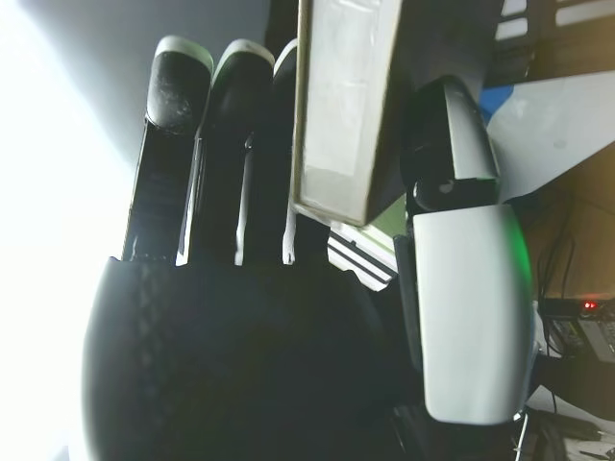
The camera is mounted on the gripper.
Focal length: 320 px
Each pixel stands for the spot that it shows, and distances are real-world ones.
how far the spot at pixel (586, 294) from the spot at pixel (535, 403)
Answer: about 0.484 meters
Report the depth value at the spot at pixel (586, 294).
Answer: about 0.664 meters
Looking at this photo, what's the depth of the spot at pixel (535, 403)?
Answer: about 0.956 meters
